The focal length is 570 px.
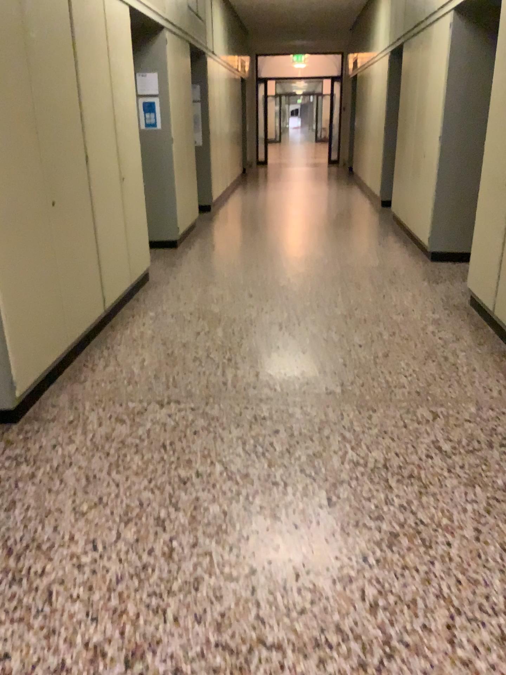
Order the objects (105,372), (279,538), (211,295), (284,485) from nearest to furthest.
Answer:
(279,538)
(284,485)
(105,372)
(211,295)

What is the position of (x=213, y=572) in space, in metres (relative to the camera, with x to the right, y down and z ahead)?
(-0.13, 0.79, 1.85)

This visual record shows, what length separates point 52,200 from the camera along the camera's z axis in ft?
9.75

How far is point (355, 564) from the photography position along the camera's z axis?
1.87 metres

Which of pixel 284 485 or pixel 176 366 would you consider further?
pixel 176 366

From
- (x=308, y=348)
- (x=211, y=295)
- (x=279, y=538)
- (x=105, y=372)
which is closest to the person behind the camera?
(x=279, y=538)

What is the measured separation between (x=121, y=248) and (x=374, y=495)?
2.73 metres

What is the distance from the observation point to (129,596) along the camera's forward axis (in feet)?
5.78

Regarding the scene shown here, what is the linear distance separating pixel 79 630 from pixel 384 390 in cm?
195

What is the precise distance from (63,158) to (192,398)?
4.90 ft

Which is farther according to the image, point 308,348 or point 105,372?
point 308,348

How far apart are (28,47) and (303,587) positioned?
2.64 metres

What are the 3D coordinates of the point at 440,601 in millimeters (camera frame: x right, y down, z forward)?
(573, 825, 1720)

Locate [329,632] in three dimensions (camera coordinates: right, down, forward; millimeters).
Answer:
(223, 871, 1626)

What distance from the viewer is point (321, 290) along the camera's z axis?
15.6 feet

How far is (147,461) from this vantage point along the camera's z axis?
245cm

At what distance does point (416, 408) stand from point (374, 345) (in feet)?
2.79

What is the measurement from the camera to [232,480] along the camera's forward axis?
7.60ft

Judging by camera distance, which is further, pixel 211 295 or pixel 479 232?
pixel 211 295

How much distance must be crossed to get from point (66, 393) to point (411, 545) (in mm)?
1948

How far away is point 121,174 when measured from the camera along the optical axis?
4.15 m

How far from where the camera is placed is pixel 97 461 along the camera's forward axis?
2453 millimetres

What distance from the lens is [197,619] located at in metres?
1.68
